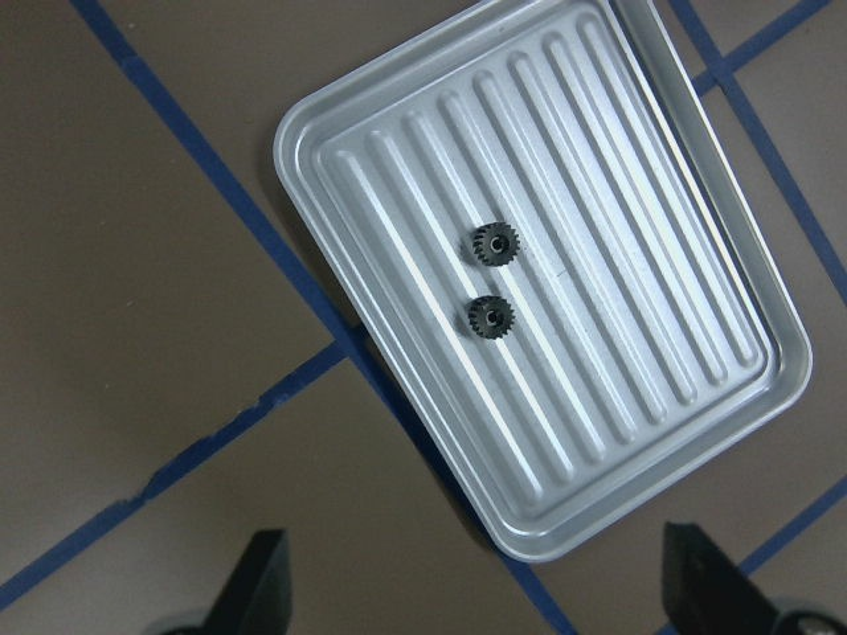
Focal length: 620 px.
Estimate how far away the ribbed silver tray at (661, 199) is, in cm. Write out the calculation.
Real size ≈ 26.0 cm
Opposite edges: (430, 30), (688, 474)
Size in the image = sqrt((688 - 430)^2 + (474 - 30)^2) = 514 px
Depth = focal length * real size / size in the image = 620 * 26.0 / 514 = 31.4 cm
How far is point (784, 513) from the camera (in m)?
0.35
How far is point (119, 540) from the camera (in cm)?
29.7
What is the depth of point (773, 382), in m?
0.34
